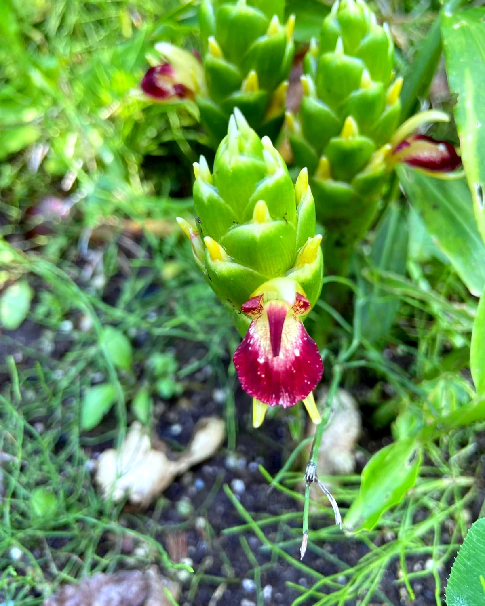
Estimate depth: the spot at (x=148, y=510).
41.4 centimeters
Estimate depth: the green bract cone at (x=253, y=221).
26.3 centimeters
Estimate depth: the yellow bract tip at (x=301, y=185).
28.4 centimeters
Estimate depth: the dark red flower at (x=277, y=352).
26.8 centimeters
